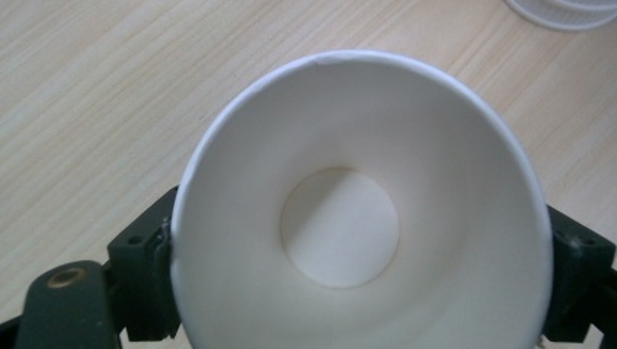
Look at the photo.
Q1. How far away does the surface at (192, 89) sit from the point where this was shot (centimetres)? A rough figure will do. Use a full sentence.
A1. The surface at (192, 89) lies at roughly 17 cm from the camera.

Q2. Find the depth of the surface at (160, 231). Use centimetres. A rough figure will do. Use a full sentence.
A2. From where the picture was taken, the surface at (160, 231) is about 6 cm away.

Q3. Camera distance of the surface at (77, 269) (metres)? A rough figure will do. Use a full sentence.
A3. From the viewpoint of this photo, the surface at (77, 269) is 0.06 m away.

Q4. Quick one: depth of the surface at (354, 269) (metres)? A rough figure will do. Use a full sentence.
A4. The camera is separated from the surface at (354, 269) by 0.11 m.

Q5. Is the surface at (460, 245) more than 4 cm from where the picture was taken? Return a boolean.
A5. true

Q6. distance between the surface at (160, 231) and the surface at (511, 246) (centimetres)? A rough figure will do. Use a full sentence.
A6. The segment joining the surface at (160, 231) and the surface at (511, 246) has a length of 7 cm.

